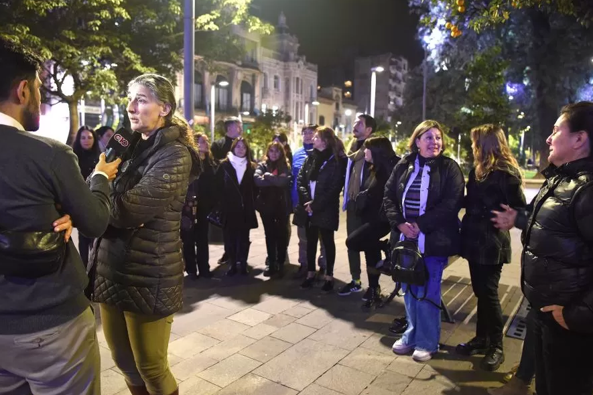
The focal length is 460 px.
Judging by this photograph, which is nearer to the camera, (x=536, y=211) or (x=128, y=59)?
(x=536, y=211)

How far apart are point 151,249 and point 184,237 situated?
4198 millimetres

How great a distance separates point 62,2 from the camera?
38.8ft

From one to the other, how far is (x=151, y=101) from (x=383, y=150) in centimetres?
343

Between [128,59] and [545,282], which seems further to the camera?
[128,59]

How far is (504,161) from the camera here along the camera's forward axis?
4.00m

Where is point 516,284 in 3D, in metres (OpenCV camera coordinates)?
(3.10, 1.22, 6.49)

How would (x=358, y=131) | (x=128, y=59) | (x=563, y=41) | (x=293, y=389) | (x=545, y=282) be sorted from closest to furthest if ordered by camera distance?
(x=545, y=282), (x=293, y=389), (x=358, y=131), (x=128, y=59), (x=563, y=41)

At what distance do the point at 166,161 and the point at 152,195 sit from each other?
0.21m

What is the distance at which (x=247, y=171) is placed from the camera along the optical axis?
22.8ft

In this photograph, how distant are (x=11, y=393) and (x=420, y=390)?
279 centimetres

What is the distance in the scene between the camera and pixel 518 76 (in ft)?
72.5

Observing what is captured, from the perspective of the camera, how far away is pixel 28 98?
1.95 metres

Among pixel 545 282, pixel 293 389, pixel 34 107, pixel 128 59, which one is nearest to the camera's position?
pixel 34 107

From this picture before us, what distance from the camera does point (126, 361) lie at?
269 cm

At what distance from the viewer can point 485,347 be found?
4237mm

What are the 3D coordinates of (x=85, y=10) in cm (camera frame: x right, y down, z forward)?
(-599, -531, 1317)

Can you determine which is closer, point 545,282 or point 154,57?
point 545,282

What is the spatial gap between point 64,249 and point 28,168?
0.38 m

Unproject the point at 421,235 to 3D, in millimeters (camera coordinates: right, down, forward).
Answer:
(1134, 343, 4170)

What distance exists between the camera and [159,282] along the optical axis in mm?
2568

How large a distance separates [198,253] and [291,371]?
3235 mm

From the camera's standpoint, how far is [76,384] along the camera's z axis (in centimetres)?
200
